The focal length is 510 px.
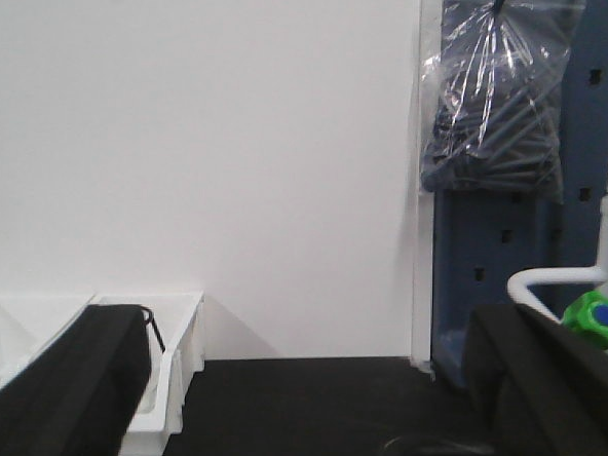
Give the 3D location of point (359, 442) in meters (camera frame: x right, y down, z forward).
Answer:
(0.065, 0.248, 0.607)

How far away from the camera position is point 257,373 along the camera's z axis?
749 mm

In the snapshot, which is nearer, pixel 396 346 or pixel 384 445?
pixel 384 445

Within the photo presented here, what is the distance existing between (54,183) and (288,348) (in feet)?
1.358

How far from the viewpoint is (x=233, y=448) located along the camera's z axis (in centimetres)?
59.9

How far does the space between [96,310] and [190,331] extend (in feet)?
2.008

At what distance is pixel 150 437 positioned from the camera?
1.871ft

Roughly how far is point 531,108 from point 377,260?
28.9 centimetres

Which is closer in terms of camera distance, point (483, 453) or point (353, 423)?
point (483, 453)

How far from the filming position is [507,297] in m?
0.732

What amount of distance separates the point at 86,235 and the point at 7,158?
148mm

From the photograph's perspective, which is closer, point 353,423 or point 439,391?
point 353,423

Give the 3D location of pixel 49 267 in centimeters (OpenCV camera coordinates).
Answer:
(-36.9, 5.7, 75.1)

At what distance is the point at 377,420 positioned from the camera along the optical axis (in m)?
0.645

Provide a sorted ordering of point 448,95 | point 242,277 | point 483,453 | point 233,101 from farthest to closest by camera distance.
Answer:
1. point 242,277
2. point 233,101
3. point 448,95
4. point 483,453

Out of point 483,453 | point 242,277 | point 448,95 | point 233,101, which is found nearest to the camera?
point 483,453

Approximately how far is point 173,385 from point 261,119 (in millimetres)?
357

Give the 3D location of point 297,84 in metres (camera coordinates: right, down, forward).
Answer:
(-0.009, -0.195, 0.687)

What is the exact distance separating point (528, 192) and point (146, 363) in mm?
624

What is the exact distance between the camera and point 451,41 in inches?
25.35

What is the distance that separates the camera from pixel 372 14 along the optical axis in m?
0.667

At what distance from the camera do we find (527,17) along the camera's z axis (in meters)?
0.632

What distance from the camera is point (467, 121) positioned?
61.8cm
